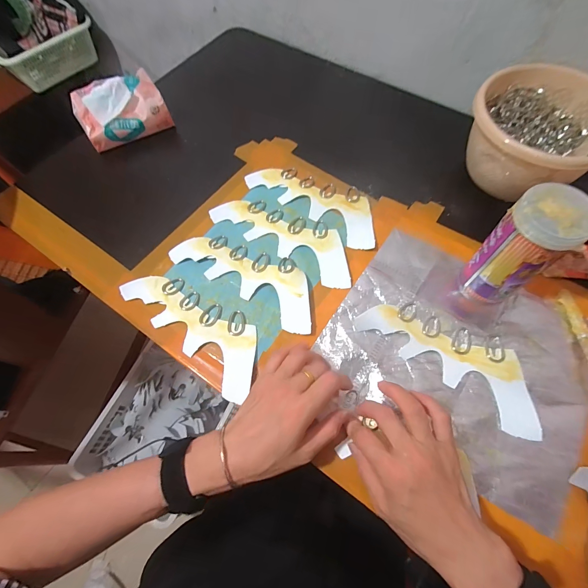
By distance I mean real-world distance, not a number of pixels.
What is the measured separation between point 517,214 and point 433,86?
0.446m

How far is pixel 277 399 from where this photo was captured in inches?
11.07

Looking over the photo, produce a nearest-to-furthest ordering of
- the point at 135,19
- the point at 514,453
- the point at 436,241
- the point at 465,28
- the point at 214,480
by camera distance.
the point at 214,480 < the point at 514,453 < the point at 436,241 < the point at 465,28 < the point at 135,19

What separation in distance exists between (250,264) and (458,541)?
1.153 ft

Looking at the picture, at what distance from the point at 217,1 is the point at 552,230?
2.625 ft

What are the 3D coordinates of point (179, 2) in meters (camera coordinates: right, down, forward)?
(-0.262, -0.664, 0.766)

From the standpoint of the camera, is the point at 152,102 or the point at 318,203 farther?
the point at 152,102

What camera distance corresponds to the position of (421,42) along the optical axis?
0.585m

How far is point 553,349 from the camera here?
35.3 cm

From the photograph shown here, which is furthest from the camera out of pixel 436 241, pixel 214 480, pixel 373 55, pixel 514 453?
pixel 373 55

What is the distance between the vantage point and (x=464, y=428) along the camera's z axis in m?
0.322

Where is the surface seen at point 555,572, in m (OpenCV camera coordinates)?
(0.236, 0.252, 0.263)

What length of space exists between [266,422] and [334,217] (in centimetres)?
29.6

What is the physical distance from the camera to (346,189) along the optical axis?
1.555 ft

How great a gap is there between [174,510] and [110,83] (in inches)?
22.97

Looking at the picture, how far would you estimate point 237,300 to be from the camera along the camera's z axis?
0.400 meters

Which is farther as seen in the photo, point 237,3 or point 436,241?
point 237,3

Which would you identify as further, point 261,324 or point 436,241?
point 436,241

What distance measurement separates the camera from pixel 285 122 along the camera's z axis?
2.035ft

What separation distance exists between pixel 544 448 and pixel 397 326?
0.624 feet

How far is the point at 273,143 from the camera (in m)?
0.526

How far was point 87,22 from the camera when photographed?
98.3 cm

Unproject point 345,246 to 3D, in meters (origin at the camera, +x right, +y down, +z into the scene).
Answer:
(0.071, -0.062, 0.428)
